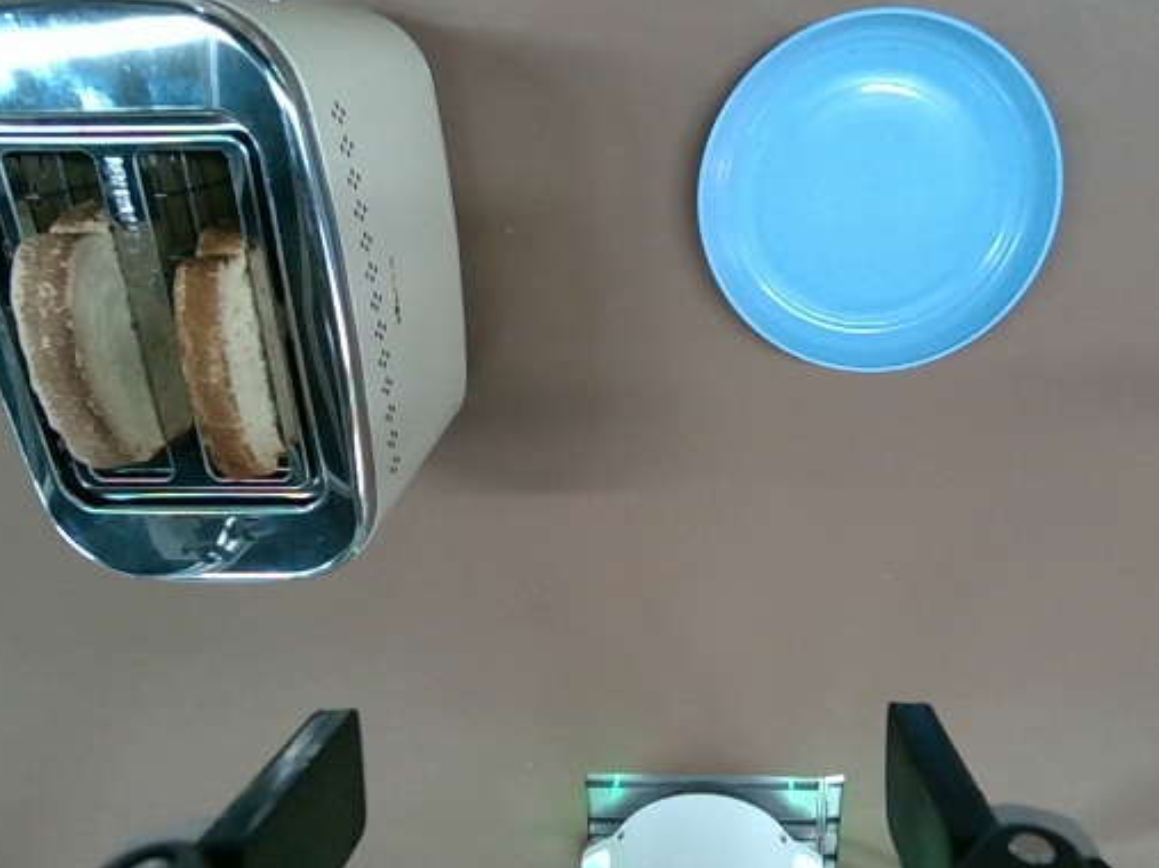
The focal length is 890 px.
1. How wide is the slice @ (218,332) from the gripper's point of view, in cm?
3.2
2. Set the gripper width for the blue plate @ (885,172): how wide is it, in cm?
19.8
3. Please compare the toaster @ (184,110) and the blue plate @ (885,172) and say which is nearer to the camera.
toaster
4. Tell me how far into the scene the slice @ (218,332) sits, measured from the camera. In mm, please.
328
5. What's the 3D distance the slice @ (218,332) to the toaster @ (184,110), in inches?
3.2
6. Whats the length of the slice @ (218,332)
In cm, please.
10.0
